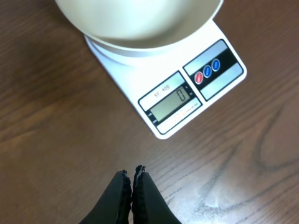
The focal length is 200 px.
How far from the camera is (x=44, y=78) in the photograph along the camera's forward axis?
263mm

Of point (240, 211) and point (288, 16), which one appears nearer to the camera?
point (240, 211)

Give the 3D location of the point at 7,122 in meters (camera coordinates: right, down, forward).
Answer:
(-0.188, 0.014, 0.252)

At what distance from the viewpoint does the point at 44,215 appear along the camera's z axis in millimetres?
247

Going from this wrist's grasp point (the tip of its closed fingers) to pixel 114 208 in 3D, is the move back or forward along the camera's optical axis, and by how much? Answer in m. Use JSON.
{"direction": "back", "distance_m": 0.033}

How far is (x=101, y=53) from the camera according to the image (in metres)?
0.249

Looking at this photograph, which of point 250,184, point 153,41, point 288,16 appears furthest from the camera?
point 288,16

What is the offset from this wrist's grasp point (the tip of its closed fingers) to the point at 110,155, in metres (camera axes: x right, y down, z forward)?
(-0.043, 0.023, 0.169)

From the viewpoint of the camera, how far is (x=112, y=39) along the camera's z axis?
0.766 feet

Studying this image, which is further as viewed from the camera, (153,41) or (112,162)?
(112,162)

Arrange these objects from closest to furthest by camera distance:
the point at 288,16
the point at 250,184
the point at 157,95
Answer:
1. the point at 157,95
2. the point at 250,184
3. the point at 288,16

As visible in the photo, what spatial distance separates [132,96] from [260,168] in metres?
0.198

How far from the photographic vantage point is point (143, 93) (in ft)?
0.836

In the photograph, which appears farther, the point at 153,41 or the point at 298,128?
the point at 298,128

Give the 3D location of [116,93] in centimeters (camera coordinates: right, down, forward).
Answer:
(-4.5, -2.5, 27.2)

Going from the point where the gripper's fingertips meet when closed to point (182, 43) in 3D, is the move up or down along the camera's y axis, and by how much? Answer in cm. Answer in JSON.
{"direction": "up", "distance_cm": 9.4}

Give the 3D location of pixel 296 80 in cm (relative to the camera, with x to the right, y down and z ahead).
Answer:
(20.7, -4.5, 30.2)

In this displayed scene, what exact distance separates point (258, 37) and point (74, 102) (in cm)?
27.5

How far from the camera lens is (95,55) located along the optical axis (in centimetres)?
25.4

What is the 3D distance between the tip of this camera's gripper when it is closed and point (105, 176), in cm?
18.0

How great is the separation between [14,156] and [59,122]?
0.240ft

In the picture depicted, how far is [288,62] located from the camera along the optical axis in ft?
0.994

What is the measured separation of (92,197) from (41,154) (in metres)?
0.087

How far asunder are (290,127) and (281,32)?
13.7cm

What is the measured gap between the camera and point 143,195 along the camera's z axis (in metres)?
0.072

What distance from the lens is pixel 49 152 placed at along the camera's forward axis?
255mm

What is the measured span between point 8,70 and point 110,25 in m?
0.155
